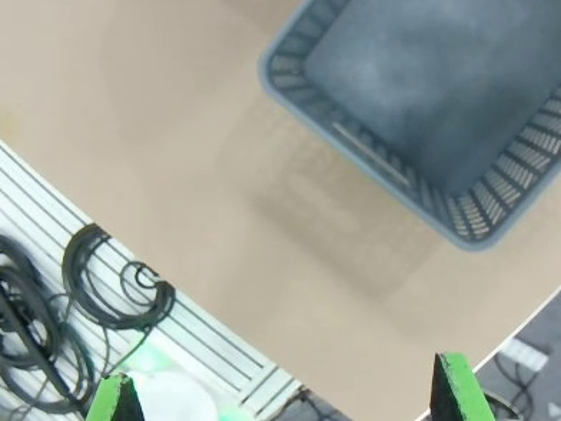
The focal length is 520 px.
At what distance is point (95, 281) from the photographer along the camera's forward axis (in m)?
0.756

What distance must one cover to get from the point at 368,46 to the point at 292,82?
93 millimetres

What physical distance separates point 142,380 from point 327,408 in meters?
1.046

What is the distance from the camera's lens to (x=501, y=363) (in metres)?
1.477

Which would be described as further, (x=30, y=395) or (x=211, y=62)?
(x=30, y=395)

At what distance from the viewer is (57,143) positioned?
0.555 metres

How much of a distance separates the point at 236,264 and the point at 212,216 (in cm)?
5.7

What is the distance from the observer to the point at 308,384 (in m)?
0.574

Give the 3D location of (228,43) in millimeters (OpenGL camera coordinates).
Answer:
(-52, 164, -493)

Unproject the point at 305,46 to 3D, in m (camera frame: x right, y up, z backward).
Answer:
(0.020, 0.142, -0.436)

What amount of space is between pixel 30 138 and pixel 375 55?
395 mm

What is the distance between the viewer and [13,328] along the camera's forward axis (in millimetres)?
790

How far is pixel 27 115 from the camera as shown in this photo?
0.554m

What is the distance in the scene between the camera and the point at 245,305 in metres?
0.562

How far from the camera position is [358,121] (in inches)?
19.02

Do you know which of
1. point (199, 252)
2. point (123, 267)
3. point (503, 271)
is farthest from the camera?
point (123, 267)

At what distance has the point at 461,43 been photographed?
0.448 m

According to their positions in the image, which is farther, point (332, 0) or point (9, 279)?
point (9, 279)

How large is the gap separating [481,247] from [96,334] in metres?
0.633

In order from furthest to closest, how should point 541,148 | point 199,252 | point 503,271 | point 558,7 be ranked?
point 199,252
point 503,271
point 558,7
point 541,148

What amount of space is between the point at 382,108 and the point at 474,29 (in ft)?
0.380

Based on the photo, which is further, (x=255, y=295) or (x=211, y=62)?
(x=255, y=295)

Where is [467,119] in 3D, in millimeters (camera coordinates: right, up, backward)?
(174, 87, -465)
